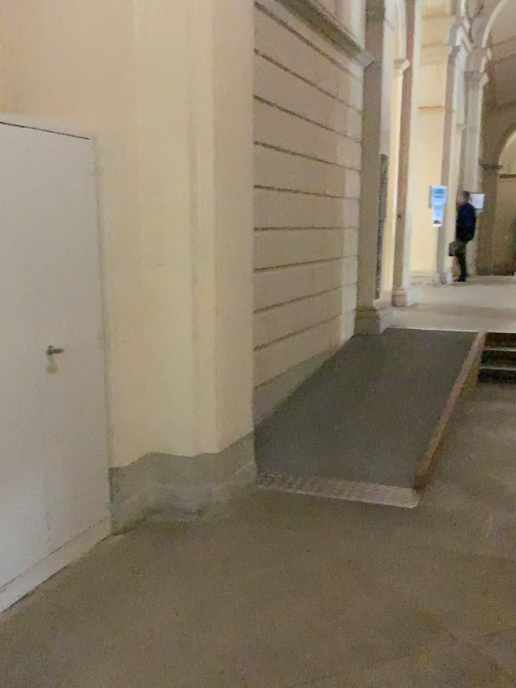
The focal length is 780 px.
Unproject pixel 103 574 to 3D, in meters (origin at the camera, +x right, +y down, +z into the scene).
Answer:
(-0.68, 1.00, 3.35)

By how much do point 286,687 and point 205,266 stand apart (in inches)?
80.8

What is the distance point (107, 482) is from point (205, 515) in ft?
1.81

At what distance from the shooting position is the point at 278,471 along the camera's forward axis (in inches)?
182

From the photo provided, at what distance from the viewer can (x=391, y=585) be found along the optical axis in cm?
327

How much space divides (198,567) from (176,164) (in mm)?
1910

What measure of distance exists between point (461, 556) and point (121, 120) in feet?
8.38

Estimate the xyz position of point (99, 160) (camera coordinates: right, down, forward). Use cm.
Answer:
(-72, -83, 359)

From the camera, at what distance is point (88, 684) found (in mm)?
2523

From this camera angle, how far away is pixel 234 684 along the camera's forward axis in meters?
2.53

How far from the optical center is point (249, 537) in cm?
377

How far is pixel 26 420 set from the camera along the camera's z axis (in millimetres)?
3121

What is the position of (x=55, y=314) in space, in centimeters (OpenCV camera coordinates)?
(-86, -12, 330)

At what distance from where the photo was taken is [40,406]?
10.6ft

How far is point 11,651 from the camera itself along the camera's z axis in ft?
8.91

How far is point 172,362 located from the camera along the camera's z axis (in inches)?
156
